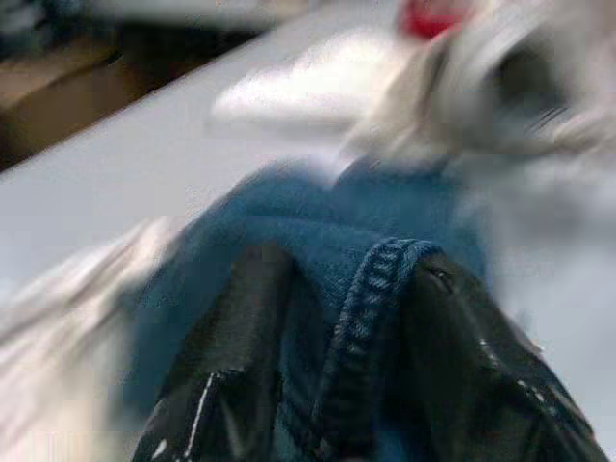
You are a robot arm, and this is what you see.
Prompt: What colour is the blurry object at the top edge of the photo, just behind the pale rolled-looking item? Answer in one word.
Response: Red

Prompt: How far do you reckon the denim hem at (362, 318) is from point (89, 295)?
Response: Roughly 26.8 centimetres.

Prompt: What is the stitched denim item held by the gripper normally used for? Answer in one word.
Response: Clothing

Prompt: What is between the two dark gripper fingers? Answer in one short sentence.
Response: A stitched fold of blue denim is between the gripper fingers.

